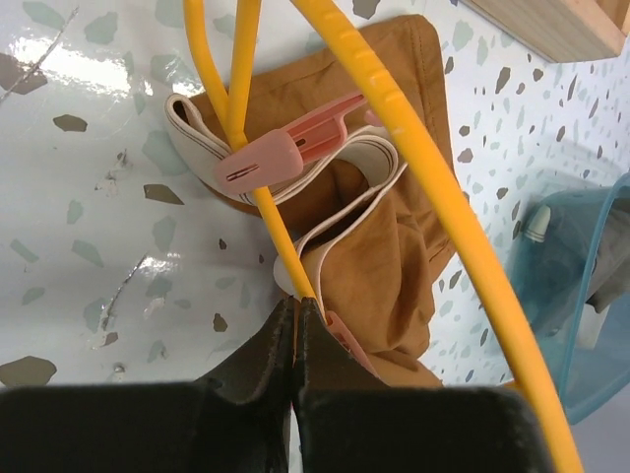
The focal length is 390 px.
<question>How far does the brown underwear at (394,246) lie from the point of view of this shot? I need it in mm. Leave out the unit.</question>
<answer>218</answer>
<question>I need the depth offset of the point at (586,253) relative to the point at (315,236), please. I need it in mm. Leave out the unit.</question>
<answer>125</answer>
